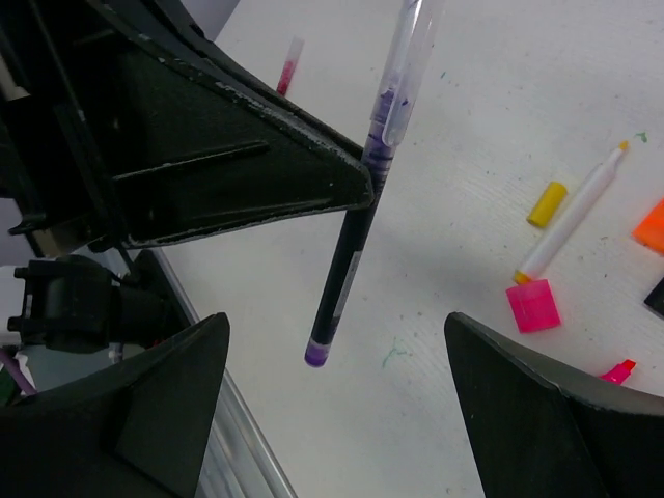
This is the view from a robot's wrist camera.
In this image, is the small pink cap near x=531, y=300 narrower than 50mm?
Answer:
Yes
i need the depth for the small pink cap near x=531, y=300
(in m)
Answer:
0.261m
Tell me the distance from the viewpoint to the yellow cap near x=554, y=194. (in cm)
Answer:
27.2cm
